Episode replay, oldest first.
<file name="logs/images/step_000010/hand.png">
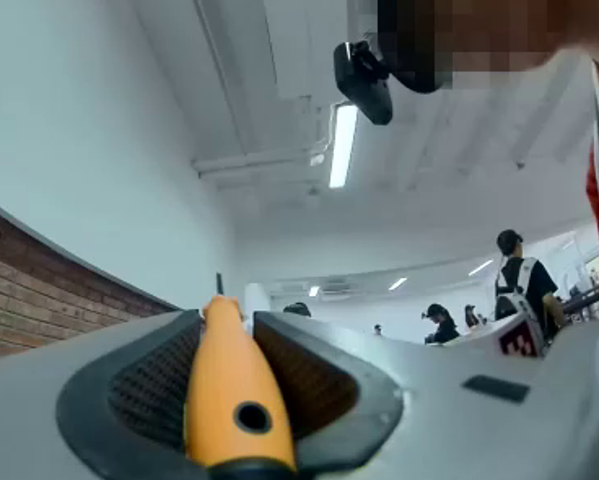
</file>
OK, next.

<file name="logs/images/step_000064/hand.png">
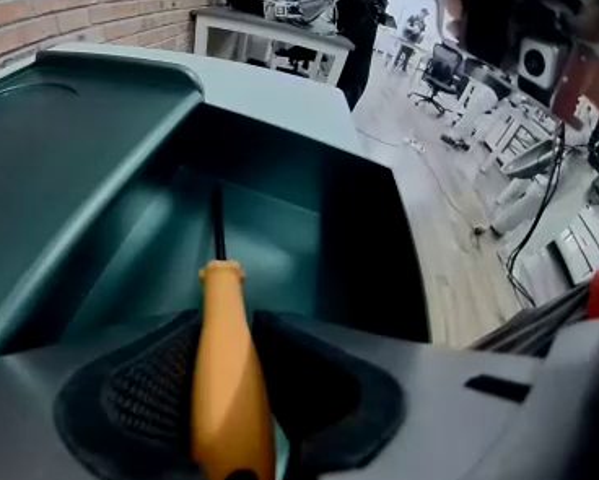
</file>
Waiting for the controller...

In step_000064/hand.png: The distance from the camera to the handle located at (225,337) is 0.1 m.
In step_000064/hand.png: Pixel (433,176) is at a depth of 2.0 m.
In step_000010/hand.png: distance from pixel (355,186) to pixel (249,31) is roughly 2.8 m
